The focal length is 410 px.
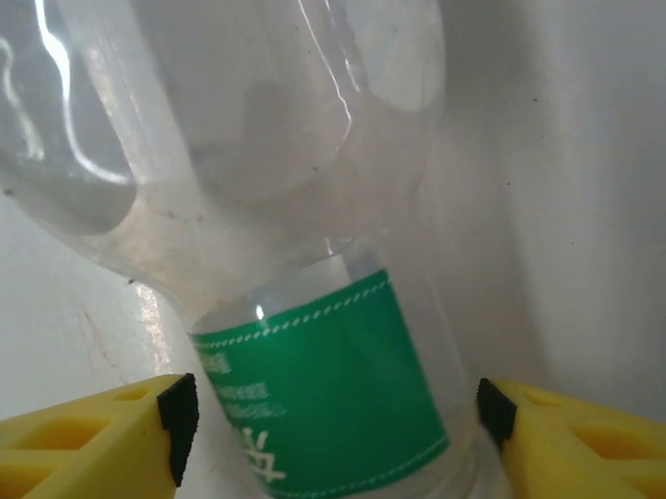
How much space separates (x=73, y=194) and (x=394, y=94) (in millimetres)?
83

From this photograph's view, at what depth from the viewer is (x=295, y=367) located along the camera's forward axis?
6.9cm

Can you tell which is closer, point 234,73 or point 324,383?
point 324,383

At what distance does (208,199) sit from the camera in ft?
0.325

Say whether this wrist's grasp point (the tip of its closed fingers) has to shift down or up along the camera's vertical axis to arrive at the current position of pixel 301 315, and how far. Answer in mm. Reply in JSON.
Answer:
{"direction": "up", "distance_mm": 22}

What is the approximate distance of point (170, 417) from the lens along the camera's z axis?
0.081m

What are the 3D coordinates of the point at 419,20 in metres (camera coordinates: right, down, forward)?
(0.021, -0.053, 0.094)

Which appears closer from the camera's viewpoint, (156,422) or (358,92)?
(156,422)

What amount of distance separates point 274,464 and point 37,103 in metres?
0.102

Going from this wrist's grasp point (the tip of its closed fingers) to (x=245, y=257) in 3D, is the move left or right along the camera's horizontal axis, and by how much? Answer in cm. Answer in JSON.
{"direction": "left", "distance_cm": 2.2}

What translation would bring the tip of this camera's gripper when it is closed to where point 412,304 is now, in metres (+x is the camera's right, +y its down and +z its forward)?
(0.019, -0.020, 0.006)

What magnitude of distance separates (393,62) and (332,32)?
1.6 cm

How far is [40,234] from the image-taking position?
4.18 inches

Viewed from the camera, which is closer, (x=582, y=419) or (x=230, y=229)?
(x=582, y=419)

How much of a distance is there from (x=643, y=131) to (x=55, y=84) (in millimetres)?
141

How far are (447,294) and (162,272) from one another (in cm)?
7.0

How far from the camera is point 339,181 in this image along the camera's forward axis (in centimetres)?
9.7

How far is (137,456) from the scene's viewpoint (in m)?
0.068

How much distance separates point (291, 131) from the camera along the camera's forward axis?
0.097 m

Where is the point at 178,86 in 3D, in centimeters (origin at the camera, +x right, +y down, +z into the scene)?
(-3.7, -3.9, 9.8)

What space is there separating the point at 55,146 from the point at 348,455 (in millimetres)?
100

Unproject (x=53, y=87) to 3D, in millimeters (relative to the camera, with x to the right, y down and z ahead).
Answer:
(-69, -40, 101)

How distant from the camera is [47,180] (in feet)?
0.336

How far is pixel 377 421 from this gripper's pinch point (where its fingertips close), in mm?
23

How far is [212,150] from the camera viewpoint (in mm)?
98
